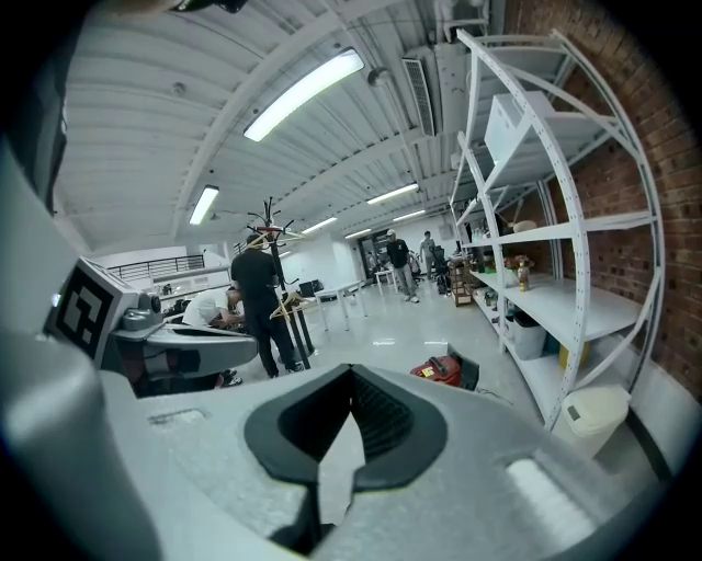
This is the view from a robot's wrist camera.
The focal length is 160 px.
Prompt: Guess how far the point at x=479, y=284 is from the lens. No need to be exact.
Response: Approximately 2.4 metres.

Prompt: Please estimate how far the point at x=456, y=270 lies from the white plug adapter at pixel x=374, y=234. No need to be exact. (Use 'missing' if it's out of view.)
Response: missing

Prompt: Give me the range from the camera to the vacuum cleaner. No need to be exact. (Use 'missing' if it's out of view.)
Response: Approximately 0.7 metres.

